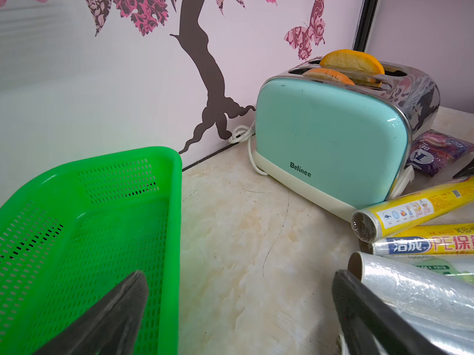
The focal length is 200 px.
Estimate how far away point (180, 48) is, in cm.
40.2
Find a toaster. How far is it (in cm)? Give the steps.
Pixel: (336, 132)
Edge pixels: (257, 99), (408, 154)
Span in pixels = sqrt((408 - 257)^2 + (154 - 99)^2) = 161 px
True span: about 23.3 cm
Depth = focal length * true span / span in pixels = 200 * 23.3 / 161 = 28.9 cm
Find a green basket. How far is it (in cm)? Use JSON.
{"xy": [89, 223], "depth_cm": 37.3}
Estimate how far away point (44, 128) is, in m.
0.33
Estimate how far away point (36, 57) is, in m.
0.29
